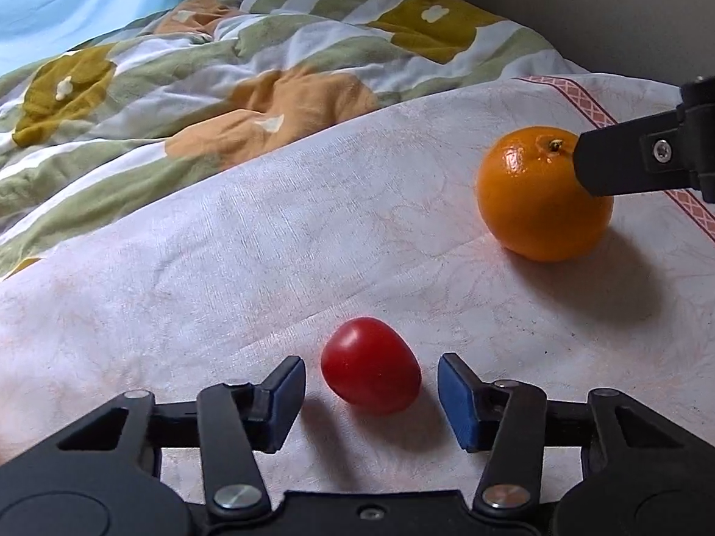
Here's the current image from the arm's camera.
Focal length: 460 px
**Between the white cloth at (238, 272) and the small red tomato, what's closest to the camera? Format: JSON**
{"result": "small red tomato"}

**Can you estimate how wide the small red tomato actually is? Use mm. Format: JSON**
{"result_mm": 36}

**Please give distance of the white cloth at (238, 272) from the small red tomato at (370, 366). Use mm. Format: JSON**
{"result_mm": 88}

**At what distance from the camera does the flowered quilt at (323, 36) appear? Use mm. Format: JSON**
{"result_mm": 653}

